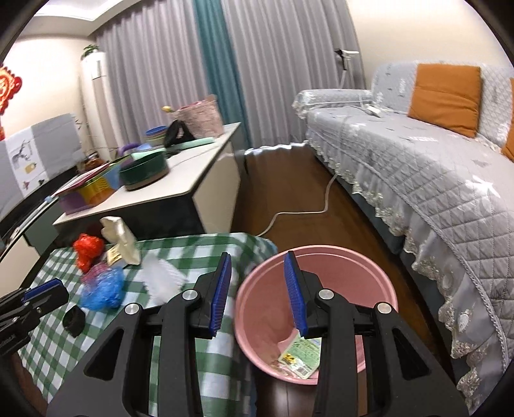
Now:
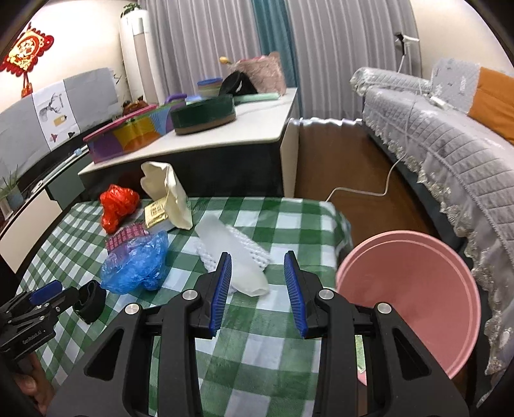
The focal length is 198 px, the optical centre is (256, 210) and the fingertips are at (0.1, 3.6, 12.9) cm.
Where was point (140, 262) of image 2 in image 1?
[105, 287]
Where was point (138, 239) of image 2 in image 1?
[104, 273]
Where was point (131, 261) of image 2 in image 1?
[99, 287]
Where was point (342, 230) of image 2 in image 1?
[253, 253]
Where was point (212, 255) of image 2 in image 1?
[149, 280]
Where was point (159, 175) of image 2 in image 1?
[113, 227]
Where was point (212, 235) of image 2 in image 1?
[150, 267]
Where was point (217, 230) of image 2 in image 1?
[153, 263]
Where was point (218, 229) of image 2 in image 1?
[154, 263]
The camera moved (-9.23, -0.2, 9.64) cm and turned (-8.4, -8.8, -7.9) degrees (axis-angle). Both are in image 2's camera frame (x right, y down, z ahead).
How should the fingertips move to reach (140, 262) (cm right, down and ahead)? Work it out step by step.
Same point in image 1: (105, 287)
Lens distortion: too large to triangulate
Estimated depth ~ 19.7 cm
Right of the camera ~ -13.6 cm
Down from the camera ~ 6.1 cm
From the fingertips = (right, down, depth) - fingertips = (-13.6, 6.1, 19.7) - (0.1, 3.6, 12.9) = (-13.7, 2.5, 6.8) cm
Would the fingertips close on that exact spot? no
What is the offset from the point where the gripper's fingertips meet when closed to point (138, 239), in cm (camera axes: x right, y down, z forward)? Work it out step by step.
Same point in image 1: (104, 273)
Lens distortion: too large to triangulate
Estimated depth ~ 23.5 cm
Right of the camera ~ -16.2 cm
Down from the camera ~ 3.9 cm
From the fingertips = (right, down, depth) - fingertips = (-16.2, 3.9, 23.5) - (0.1, 3.6, 12.9) = (-16.3, 0.3, 10.6) cm
Would the fingertips close on that exact spot? no
